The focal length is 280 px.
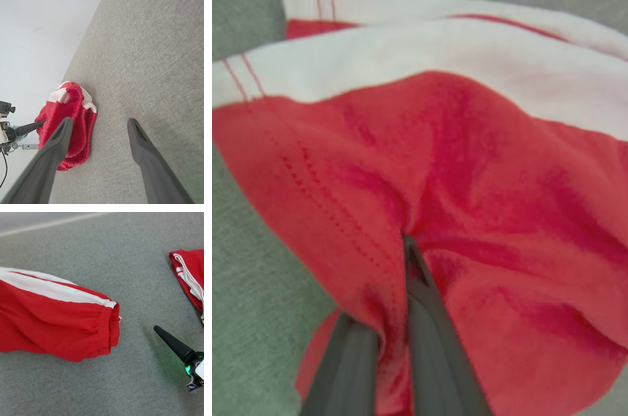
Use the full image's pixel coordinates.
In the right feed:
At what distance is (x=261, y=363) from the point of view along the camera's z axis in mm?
96

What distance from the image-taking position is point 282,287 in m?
0.10

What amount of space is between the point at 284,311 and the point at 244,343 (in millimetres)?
18

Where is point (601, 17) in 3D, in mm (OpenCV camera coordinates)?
(85, -89, 137)

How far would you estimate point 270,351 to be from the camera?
0.10 m

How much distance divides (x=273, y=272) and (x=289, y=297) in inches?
0.42

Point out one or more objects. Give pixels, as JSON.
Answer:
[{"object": "garment", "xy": [507, 173]}]

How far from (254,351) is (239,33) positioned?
0.367 ft

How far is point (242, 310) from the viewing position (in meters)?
0.09

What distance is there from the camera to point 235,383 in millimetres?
94

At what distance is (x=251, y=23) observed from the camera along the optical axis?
8.9cm

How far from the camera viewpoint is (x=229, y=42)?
0.09 m

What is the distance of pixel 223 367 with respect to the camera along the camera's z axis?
0.09m

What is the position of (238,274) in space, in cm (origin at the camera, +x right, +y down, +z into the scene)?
(-6.3, 2.3, 9.2)
